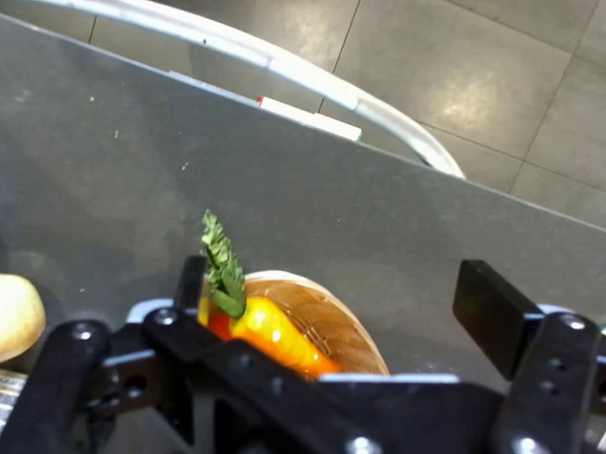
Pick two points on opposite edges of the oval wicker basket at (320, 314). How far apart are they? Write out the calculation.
Actual size: about 13.6 cm
Edges: (260, 271), (388, 373)
Apparent size = sqrt((388 - 260)^2 + (373 - 271)^2) = 164 px
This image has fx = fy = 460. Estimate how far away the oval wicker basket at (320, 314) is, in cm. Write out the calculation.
Depth = focal length * actual size / apparent size = 460 * 13.6 / 164 = 38.1 cm
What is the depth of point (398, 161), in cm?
39.2
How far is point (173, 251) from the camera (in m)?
0.394
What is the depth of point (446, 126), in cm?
132.0
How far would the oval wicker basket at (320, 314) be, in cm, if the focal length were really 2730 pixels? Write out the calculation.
Depth = focal length * actual size / apparent size = 2730 * 13.6 / 164 = 226.4 cm
